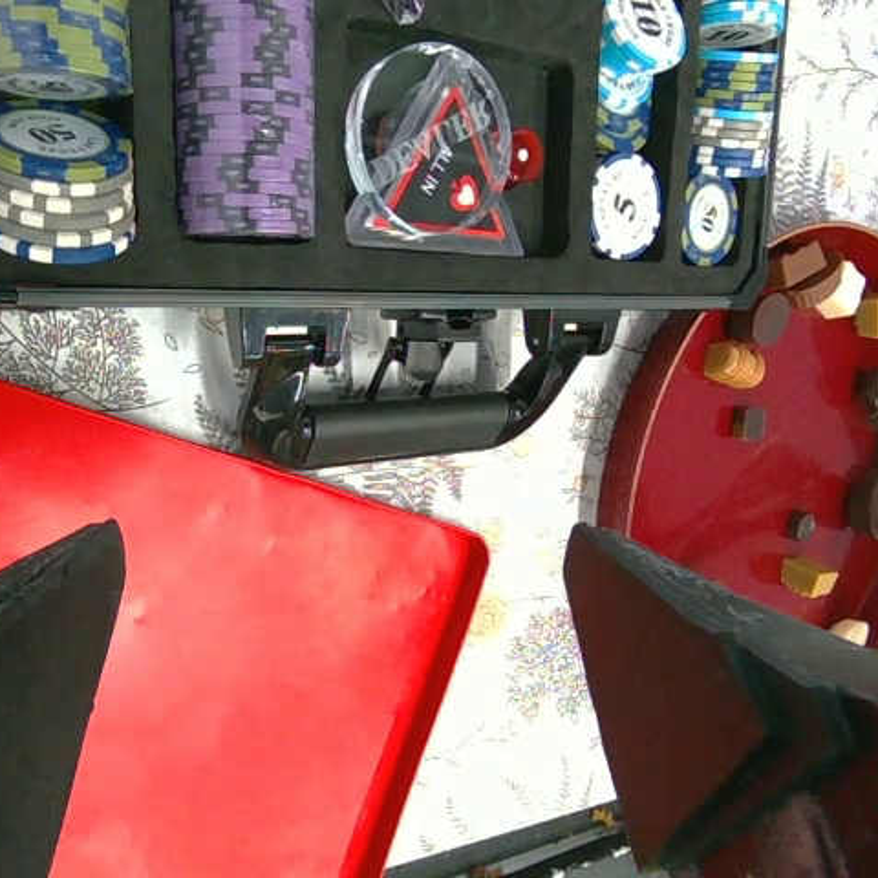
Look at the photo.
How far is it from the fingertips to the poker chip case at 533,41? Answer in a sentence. The distance from the fingertips to the poker chip case at 533,41 is 20.4 cm.
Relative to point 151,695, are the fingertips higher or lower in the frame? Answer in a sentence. The fingertips are higher in the frame.
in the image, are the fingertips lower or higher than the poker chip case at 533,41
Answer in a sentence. The fingertips are lower in the image.
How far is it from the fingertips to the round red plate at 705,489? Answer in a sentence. The distance from the fingertips to the round red plate at 705,489 is 33.4 cm.
